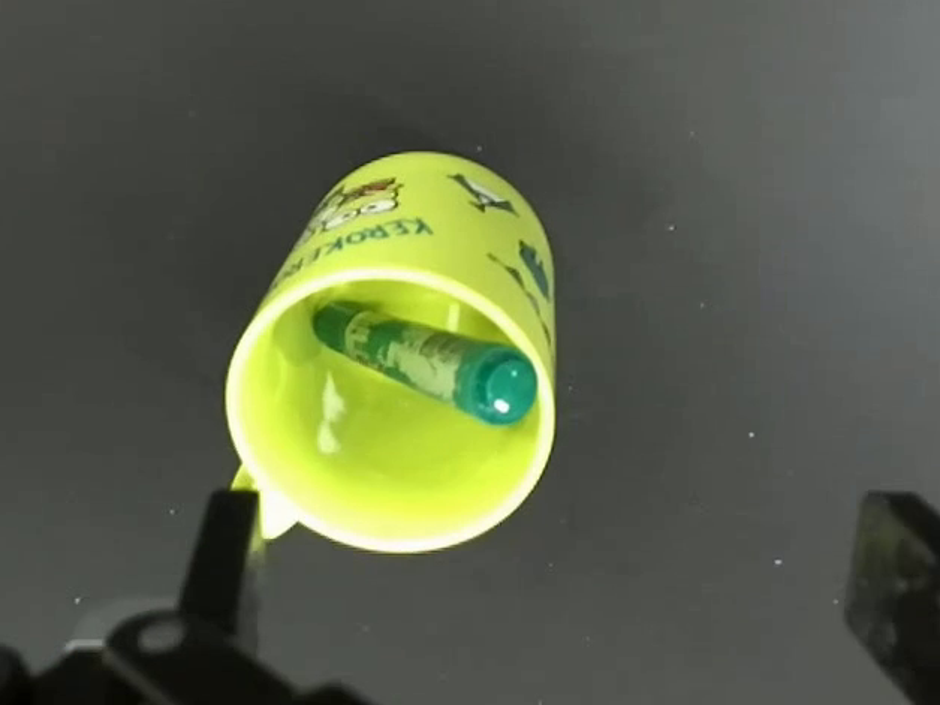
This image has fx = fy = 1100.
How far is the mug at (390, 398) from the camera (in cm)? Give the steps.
Real span ≈ 12.2 cm
Edges: (390, 156), (390, 553)
Span in the image = 553 - 156 = 397 px
Depth = focal length · real span / span in the image = 1100 · 12.2 / 397 = 33.8 cm
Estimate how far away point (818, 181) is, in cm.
33.3
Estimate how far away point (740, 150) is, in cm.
33.1
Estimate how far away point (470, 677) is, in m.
0.46
